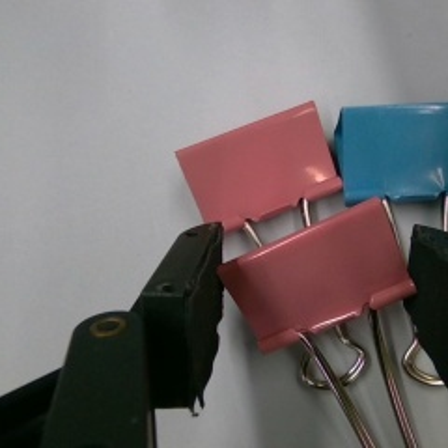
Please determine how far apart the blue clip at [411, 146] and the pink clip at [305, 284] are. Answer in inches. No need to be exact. 2 in
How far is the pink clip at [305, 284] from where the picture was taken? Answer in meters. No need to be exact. Depth: 0.09 m.
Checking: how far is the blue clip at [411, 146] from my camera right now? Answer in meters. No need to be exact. Maybe 0.11 m.
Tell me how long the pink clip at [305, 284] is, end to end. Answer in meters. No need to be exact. Somewhere around 0.04 m.
